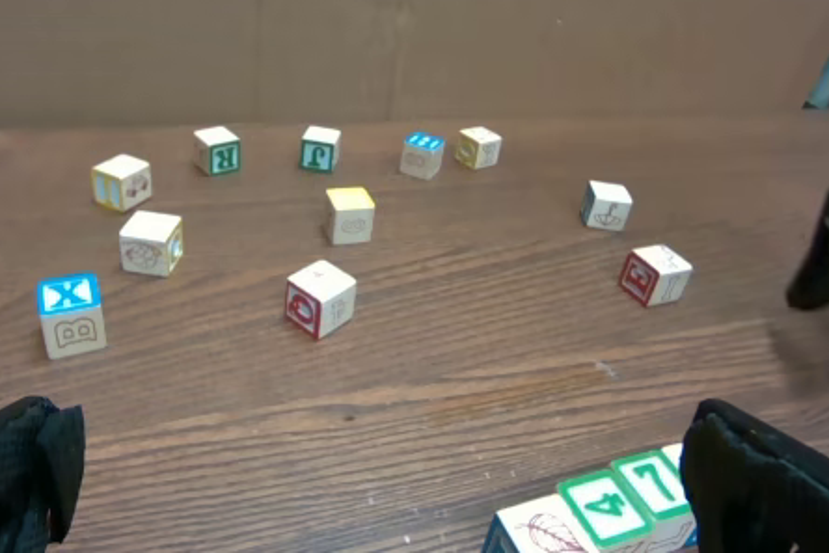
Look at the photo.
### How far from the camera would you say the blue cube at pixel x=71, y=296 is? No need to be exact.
It's 32 cm away.

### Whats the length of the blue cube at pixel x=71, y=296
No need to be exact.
Around 4 cm, longest side.

